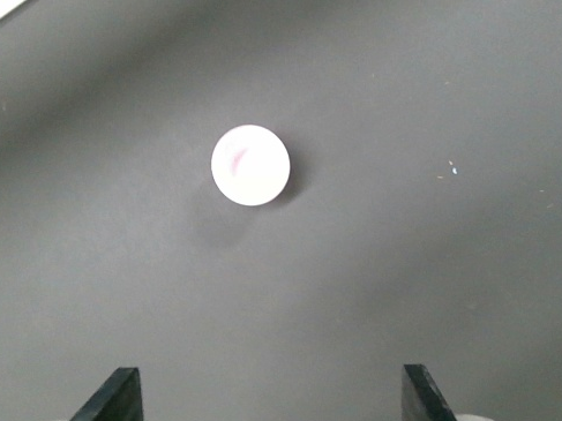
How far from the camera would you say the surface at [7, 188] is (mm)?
519
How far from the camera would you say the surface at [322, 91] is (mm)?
521
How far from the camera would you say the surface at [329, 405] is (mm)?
529
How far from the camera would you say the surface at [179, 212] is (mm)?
522
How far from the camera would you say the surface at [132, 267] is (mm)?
522
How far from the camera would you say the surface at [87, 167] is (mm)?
519
